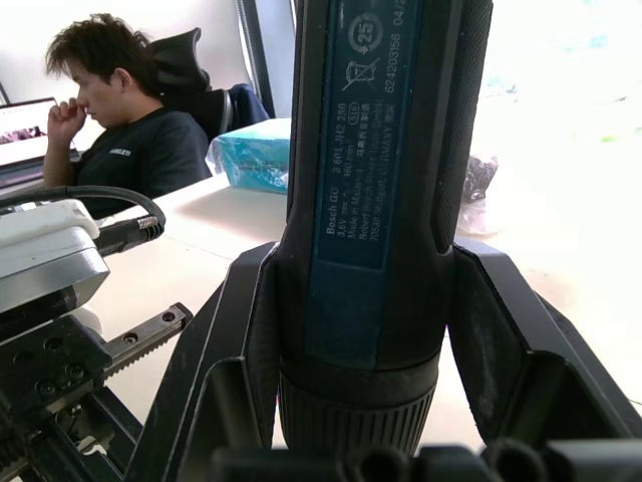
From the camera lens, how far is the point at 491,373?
0.064 m

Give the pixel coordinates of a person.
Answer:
[119,130]

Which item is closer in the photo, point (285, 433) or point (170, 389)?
point (170, 389)

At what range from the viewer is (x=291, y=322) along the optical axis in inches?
3.17

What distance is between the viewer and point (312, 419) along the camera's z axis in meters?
0.083

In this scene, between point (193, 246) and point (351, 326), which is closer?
point (351, 326)

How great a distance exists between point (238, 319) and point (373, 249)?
0.087ft

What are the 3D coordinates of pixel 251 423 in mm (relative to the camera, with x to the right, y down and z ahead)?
(-11, 30, 63)

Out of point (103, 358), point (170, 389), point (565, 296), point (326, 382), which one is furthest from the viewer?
point (565, 296)

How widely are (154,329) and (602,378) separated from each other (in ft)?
0.565

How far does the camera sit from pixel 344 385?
0.256 feet

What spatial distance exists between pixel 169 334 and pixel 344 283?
0.139m

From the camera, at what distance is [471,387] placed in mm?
72

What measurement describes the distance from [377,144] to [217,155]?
2.113ft

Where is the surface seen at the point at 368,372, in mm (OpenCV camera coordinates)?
(9, 26, 77)

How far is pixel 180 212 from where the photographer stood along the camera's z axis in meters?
0.594

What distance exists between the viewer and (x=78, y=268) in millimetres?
110

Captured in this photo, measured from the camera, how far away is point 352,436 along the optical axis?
0.270 feet
